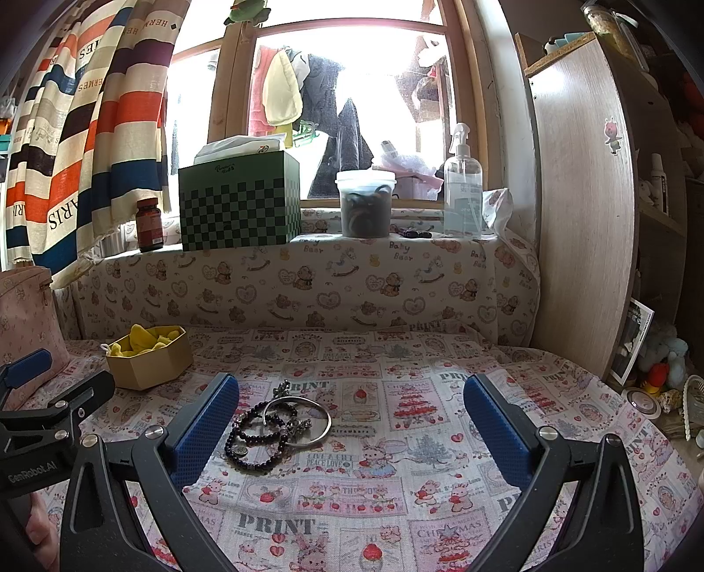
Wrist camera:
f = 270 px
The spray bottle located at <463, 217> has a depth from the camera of 16.7 in.
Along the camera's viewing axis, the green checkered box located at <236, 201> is 13.2 in out.
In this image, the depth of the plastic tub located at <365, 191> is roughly 15.0 in.
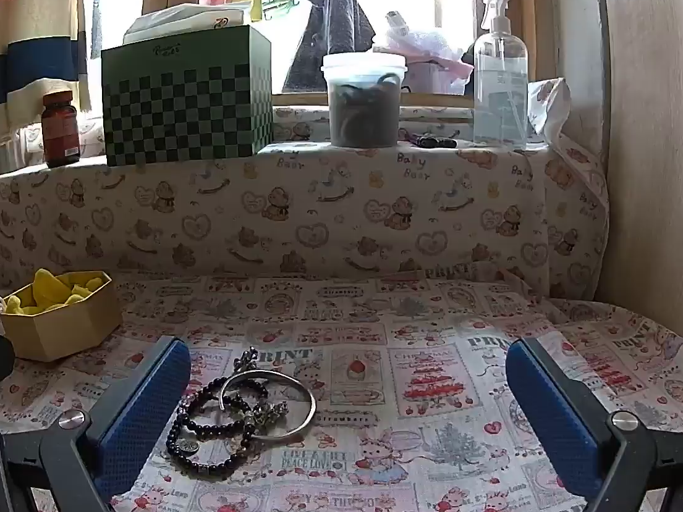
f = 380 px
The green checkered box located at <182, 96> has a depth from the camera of 13.2 in.
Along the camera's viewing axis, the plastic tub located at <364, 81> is 15.0 in out.
